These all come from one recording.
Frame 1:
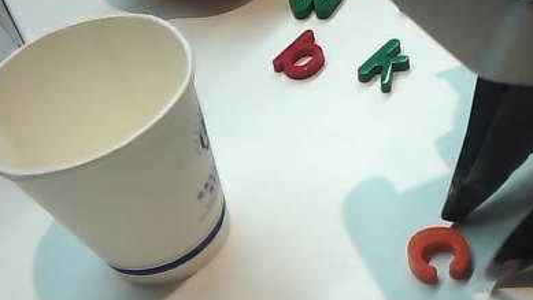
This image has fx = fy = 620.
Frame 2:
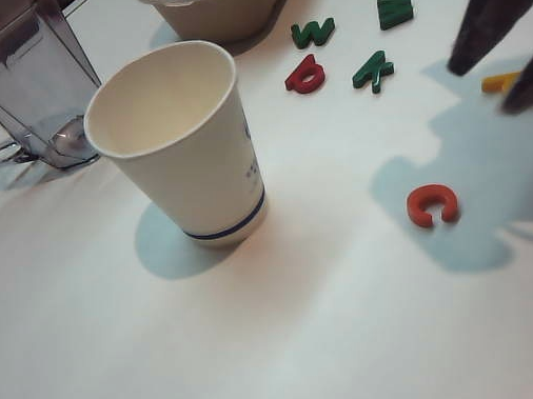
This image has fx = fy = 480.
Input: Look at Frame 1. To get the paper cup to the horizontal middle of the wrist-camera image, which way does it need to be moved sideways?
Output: Right
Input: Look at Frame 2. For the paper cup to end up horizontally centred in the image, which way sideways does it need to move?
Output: Right
